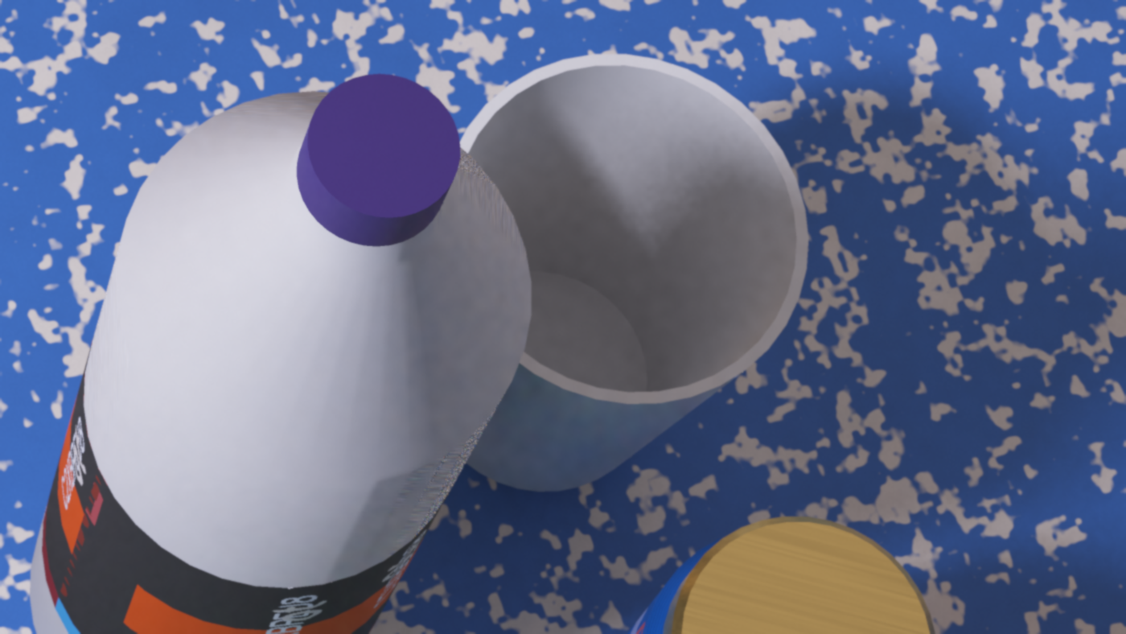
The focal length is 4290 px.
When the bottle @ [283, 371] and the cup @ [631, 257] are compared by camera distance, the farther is the cup.
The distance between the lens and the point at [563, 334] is 115.6cm.
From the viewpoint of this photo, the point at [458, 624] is 112.7cm away.
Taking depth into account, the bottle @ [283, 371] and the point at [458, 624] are 27.0cm apart.
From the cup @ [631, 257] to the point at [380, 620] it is 11.7cm.
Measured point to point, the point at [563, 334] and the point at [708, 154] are 9.2cm apart.
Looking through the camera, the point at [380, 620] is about 112.3cm away.
